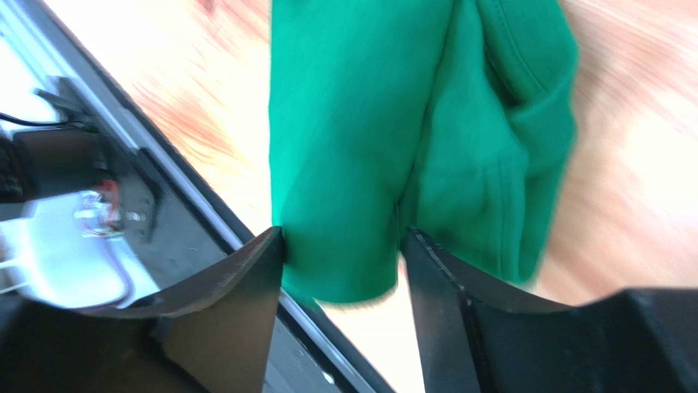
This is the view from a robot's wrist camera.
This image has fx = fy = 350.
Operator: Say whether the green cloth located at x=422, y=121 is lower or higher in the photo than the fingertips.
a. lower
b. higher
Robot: b. higher
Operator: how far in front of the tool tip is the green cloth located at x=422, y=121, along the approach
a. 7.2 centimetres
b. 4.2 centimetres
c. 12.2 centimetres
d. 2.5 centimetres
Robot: d. 2.5 centimetres
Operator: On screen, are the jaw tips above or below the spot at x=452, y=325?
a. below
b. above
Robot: b. above
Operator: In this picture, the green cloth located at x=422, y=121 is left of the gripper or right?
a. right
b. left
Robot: a. right
